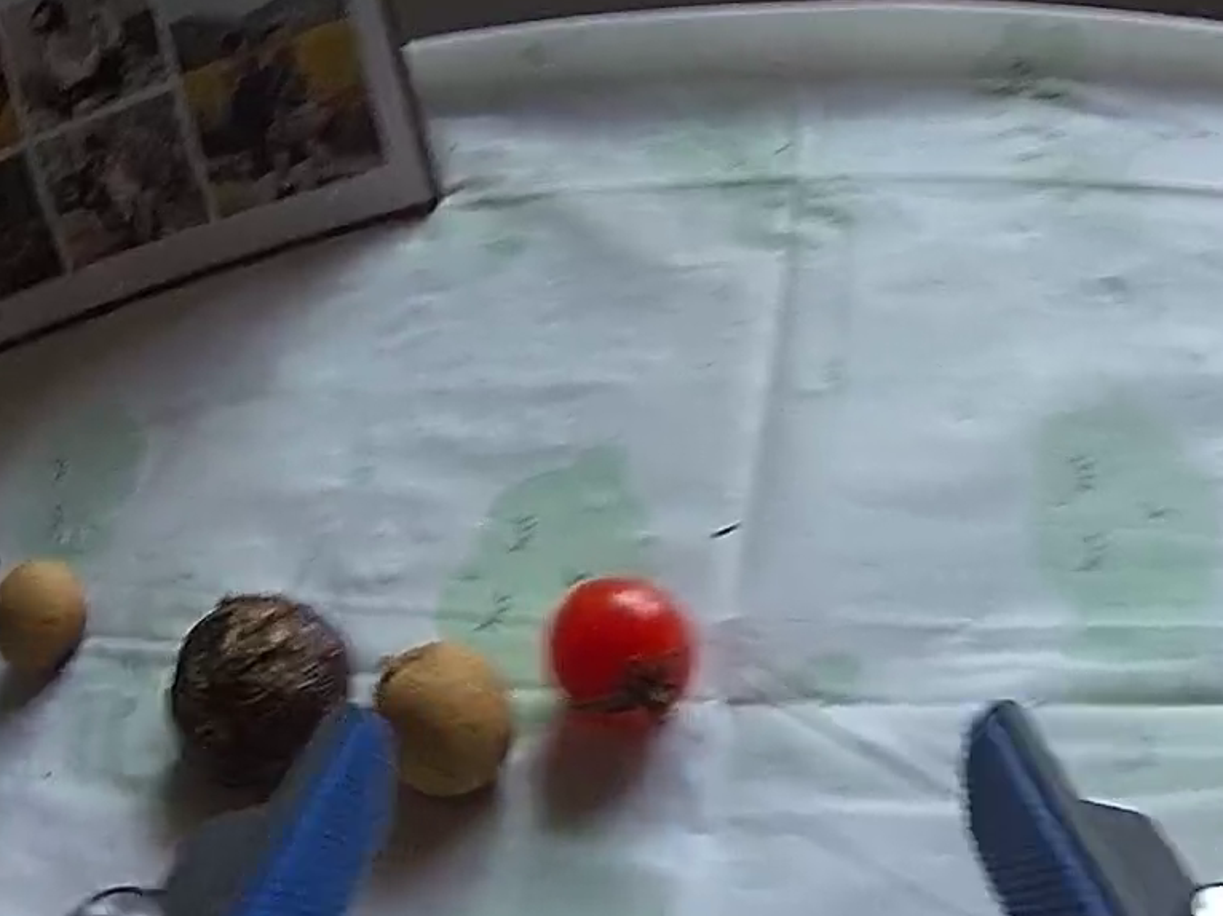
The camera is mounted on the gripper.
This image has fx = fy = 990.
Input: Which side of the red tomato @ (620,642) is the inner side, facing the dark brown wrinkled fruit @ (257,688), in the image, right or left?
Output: Left
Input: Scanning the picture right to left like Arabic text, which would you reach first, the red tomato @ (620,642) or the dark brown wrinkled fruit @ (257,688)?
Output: The red tomato
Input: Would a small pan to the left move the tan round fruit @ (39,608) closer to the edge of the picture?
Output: No
